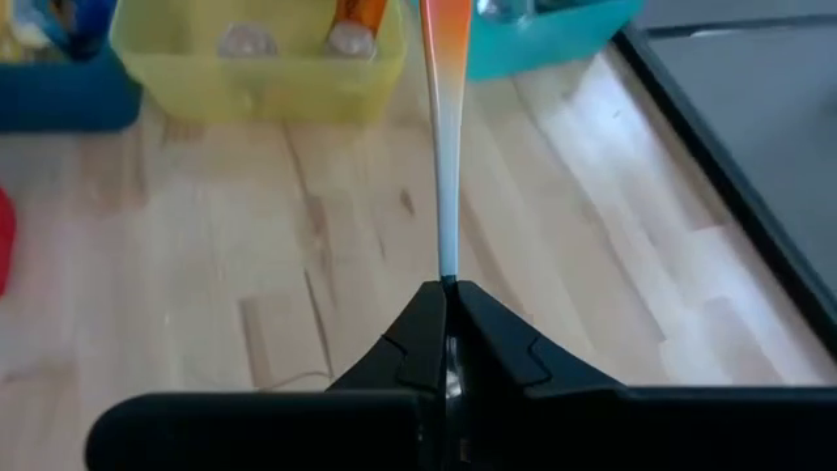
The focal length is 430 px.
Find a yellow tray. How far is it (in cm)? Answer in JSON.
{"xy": [304, 85], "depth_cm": 29.4}
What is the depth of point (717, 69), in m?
1.879
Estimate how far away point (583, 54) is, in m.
0.425
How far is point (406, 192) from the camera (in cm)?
32.2
